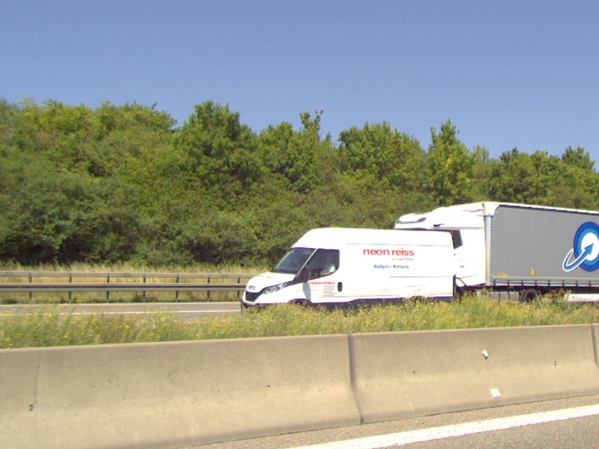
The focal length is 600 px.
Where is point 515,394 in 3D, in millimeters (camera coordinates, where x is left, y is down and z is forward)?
(-2375, 1795, 6295)

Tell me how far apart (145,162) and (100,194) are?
4913mm

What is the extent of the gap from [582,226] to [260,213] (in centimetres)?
1989

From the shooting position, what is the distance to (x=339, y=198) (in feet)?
150

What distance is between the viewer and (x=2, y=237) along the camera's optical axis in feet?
104

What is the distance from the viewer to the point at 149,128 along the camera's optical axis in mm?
44115

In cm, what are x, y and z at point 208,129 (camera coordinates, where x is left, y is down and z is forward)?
(588, -599, 4111)

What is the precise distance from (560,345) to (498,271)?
16.1 metres

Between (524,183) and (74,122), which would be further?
(524,183)

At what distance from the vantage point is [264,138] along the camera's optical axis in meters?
47.6

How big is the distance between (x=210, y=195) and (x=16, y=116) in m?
14.4

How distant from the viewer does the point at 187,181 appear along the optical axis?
40.0m

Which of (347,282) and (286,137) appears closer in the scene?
(347,282)

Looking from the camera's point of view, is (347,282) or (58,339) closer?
(58,339)

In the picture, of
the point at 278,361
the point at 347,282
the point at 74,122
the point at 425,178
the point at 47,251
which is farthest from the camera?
the point at 425,178

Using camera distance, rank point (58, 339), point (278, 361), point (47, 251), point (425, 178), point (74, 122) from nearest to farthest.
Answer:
point (58, 339)
point (278, 361)
point (47, 251)
point (74, 122)
point (425, 178)

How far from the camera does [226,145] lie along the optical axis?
43.6 meters

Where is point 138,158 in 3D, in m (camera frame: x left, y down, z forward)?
(10.39, -4.09, 40.82)

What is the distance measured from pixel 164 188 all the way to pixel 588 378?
33473 millimetres

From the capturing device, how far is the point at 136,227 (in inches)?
1385

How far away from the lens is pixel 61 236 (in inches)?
1308

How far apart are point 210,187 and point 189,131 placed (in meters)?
4.36

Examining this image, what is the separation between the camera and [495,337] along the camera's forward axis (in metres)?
6.58
